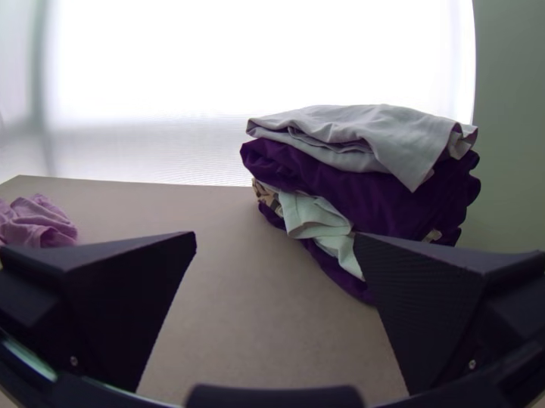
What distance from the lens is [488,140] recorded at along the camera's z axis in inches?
22.75

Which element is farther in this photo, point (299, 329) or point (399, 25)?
point (399, 25)

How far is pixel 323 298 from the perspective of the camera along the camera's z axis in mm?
267

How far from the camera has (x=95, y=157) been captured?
0.638 m

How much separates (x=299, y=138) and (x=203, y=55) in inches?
15.82

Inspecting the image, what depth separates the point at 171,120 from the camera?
60.1 cm

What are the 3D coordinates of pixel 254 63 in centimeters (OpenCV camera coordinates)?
(-4.4, -33.0, 55.1)

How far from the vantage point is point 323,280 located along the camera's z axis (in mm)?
296

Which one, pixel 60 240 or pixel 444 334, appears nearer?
pixel 444 334

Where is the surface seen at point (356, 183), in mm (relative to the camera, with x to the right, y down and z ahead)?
(89, -20, 264)

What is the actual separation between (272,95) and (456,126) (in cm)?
46.3

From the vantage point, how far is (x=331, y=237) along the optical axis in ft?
1.018

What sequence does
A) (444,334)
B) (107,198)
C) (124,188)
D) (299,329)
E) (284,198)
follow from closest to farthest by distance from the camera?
(444,334)
(299,329)
(284,198)
(107,198)
(124,188)

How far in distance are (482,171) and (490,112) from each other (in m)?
0.185

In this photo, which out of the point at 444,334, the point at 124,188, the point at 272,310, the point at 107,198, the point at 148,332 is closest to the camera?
the point at 444,334

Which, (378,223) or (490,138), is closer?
(378,223)

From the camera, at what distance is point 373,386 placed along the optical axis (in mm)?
162

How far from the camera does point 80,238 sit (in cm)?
33.6

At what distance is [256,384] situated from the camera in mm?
172

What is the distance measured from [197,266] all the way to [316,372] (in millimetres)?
195

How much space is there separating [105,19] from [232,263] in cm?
72.4

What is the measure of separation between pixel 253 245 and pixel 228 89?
15.81 inches

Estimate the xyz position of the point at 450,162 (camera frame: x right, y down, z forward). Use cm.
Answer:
(18.4, -3.7, 22.2)
